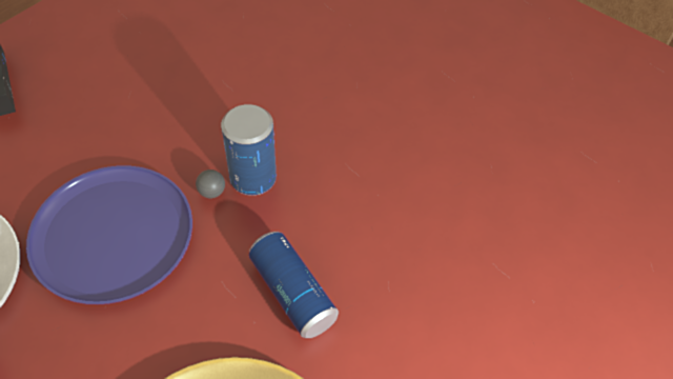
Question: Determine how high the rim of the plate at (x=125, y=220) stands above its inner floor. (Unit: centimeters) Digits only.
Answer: 1.2

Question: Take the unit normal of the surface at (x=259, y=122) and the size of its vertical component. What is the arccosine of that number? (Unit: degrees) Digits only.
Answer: 0

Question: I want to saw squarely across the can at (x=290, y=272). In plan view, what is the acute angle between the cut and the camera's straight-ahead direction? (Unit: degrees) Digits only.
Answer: 56

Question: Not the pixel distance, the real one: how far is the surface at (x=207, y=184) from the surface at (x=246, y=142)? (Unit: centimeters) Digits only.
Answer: 10.2

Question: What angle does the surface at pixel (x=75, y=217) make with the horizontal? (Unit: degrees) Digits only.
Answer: 0

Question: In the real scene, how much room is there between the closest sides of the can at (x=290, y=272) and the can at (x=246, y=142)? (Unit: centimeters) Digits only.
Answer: 8.6

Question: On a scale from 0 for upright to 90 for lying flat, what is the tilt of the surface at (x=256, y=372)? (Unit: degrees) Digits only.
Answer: 59

